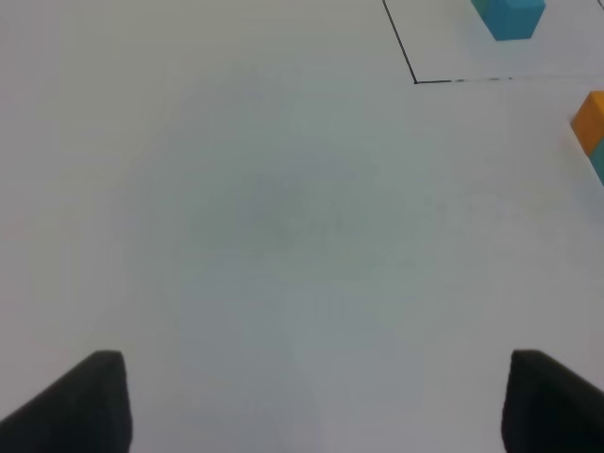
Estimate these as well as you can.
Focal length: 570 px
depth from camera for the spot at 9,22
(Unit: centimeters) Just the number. 54.6
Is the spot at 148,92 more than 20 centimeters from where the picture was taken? yes
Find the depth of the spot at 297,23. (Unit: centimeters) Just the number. 58.3
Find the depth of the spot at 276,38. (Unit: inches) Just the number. 22.2
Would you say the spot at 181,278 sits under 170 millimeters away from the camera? no
